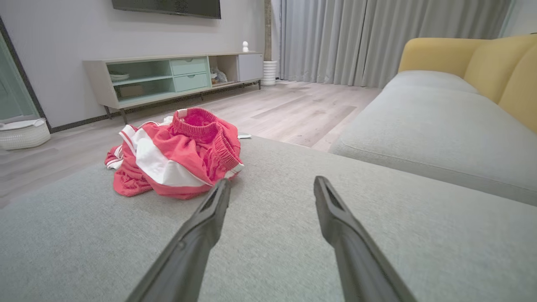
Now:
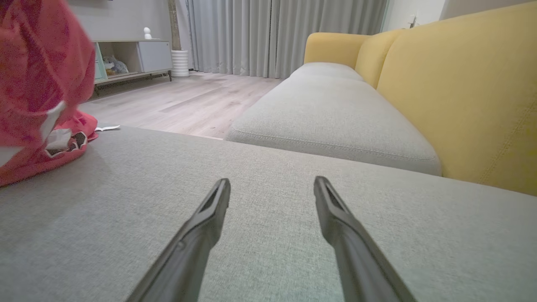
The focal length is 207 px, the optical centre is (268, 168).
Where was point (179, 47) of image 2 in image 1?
[270, 57]
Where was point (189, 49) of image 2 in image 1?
[278, 59]
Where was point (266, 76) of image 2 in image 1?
[351, 84]
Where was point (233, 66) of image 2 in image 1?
[317, 74]
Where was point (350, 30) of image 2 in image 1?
[458, 34]
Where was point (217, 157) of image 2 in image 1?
[353, 176]
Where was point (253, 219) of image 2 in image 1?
[420, 248]
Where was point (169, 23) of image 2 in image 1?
[264, 36]
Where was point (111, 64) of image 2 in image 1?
[215, 74]
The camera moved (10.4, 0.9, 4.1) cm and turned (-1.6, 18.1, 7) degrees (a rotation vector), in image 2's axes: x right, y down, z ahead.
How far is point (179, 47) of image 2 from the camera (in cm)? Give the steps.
Match in image 1: (270, 57)
Lens distortion: small
Corrected for the turn = (270, 57) rotated by (1.6, -18.1, -7) degrees = (187, 47)
Shift in x = 187 - 179 = 8 px, too small to triangulate
Depth by eye ~ 300.8 cm
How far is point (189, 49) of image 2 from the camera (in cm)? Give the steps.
Match in image 1: (278, 59)
Lens distortion: small
Corrected for the turn = (278, 59) rotated by (1.6, -18.1, -7) degrees = (196, 50)
Shift in x = 196 - 189 = 7 px, too small to triangulate
Depth by eye ~ 353.9 cm
